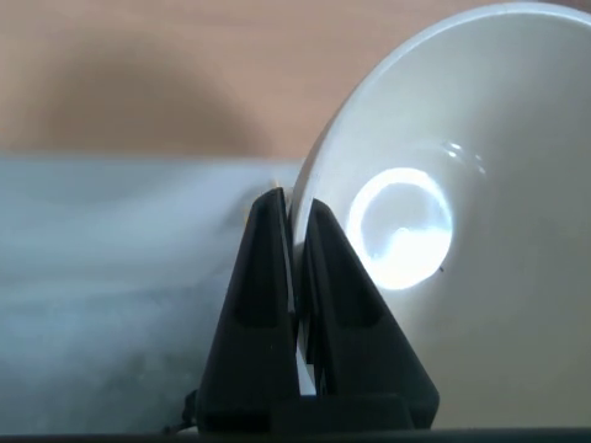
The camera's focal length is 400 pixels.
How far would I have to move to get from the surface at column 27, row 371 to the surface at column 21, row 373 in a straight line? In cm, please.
1 centimeter.

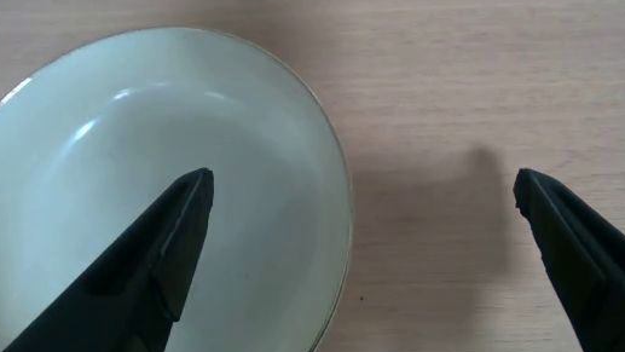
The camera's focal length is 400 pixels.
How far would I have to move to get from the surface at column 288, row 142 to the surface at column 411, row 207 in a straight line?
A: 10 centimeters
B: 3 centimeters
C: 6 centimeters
C

